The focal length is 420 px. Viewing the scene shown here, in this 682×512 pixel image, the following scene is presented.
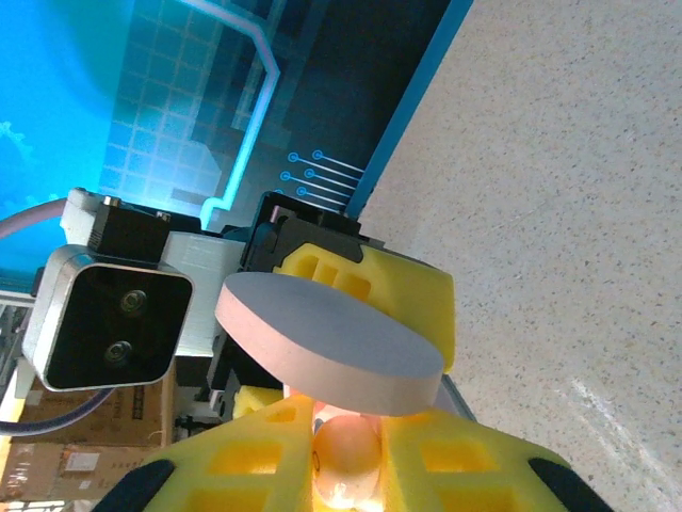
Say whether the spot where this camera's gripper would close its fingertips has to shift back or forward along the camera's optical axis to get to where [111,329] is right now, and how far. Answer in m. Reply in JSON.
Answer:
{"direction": "forward", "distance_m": 0.039}

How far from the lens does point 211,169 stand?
0.696m

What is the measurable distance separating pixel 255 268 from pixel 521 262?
13.54 inches

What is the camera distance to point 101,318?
0.424 ft

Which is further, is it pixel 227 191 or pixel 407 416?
pixel 227 191

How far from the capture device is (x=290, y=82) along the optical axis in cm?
65.4

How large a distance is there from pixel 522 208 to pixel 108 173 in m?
0.603

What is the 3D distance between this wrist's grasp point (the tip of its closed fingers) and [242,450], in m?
0.029

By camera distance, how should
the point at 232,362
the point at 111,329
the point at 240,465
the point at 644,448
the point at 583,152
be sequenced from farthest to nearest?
the point at 583,152, the point at 644,448, the point at 232,362, the point at 111,329, the point at 240,465

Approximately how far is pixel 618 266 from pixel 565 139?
143mm

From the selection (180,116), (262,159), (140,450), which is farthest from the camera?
(140,450)

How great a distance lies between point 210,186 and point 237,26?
0.251m

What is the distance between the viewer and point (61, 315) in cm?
12.0

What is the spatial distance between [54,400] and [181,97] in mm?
1752

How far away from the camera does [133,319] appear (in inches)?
5.39

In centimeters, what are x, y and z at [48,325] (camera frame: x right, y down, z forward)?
(-8.6, 1.9, 12.1)

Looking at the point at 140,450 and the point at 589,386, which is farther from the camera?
the point at 140,450

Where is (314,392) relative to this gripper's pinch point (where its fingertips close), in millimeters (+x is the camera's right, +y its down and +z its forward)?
(-6, -12, -21)

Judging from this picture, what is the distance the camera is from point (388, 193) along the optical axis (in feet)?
2.205

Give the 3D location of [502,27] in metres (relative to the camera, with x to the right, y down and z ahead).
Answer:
(0.203, -0.295, 0.523)

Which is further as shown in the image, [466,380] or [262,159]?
[262,159]

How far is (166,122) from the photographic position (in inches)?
24.98

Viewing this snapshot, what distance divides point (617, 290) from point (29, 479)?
7.028 feet

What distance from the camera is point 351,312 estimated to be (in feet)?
0.313

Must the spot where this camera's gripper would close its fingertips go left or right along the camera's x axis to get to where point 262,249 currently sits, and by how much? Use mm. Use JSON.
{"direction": "left", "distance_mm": 31}

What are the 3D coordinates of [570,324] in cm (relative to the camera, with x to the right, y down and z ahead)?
(20.4, 5.8, 37.0)

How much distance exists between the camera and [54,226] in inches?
26.39
